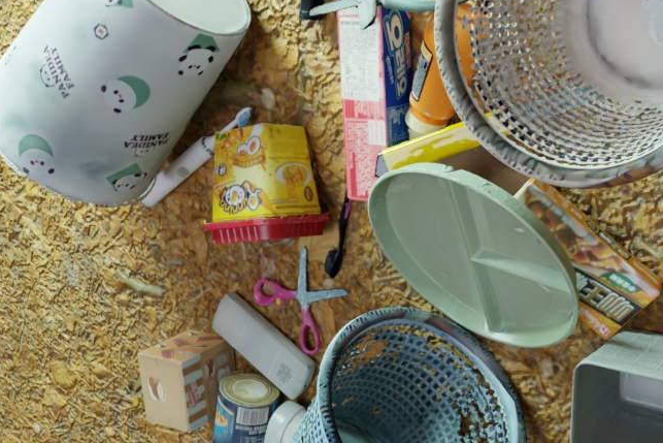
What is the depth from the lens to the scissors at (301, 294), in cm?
110.6
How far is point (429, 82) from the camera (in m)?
0.88
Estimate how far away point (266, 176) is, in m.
0.98
